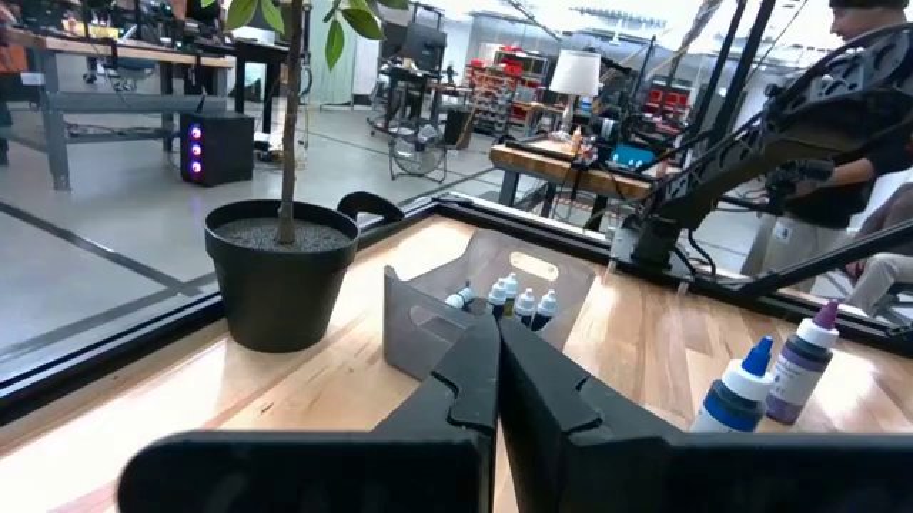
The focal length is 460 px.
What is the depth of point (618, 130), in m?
1.476
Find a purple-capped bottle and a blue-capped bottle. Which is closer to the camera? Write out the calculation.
Purple-capped bottle: pixel (806, 354), depth: about 40.6 cm
Blue-capped bottle: pixel (731, 413), depth: about 30.6 cm
Depths: 30.6 < 40.6
Answer: blue-capped bottle
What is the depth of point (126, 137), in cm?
298.6
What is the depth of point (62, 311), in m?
1.597
